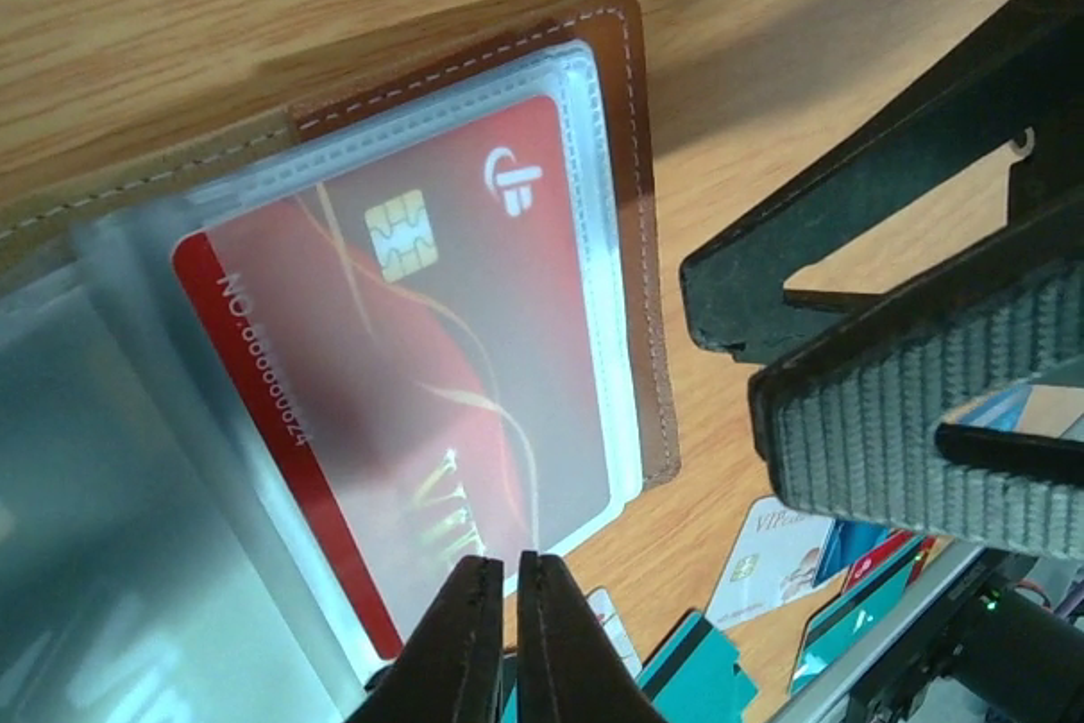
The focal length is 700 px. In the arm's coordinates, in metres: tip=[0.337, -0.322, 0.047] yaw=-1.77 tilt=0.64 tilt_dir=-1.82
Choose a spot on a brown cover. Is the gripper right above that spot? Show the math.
Brown cover: pixel (646, 278)
Going straight down, the gripper lands at: (417, 492)
Error right in the picture: about 0.057 m
Error up in the picture: about 0.021 m
Picture right, in the arm's axes = (cos(yaw), sin(yaw)) = (cos(-1.77), sin(-1.77)) = (-0.198, -0.980)
Picture up, in the arm's axes = (-sin(yaw), cos(yaw)) = (0.980, -0.198)
Move = error right * picture right + error up * picture up = 0.057 * (-0.198, -0.980) + 0.021 * (0.980, -0.198) = (0.009, -0.060) m
New position = tip + move = (0.337, -0.322) + (0.009, -0.060) = (0.346, -0.382) m
Length of the move = sqrt(0.009^2 + (-0.060)^2) = 0.061 m
Lined up (within 0.02 m)? 0.061 >= 0.02, so no
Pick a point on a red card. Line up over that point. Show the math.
Red card: pixel (423, 403)
Going straight down, the gripper lands at: (417, 492)
Error right in the picture: about 0.002 m
Error up in the picture: about 0.016 m
Picture right, in the arm's axes = (cos(yaw), sin(yaw)) = (cos(-1.77), sin(-1.77)) = (-0.198, -0.980)
Picture up, in the arm's axes = (-sin(yaw), cos(yaw)) = (0.980, -0.198)
Move = error right * picture right + error up * picture up = 0.002 * (-0.198, -0.980) + 0.016 * (0.980, -0.198) = (0.015, -0.005) m
New position = tip + move = (0.337, -0.322) + (0.015, -0.005) = (0.352, -0.327) m
Length of the move = sqrt(0.015^2 + (-0.005)^2) = 0.016 m
Already lined up (within 0.02 m)? 0.016 < 0.02, so yes
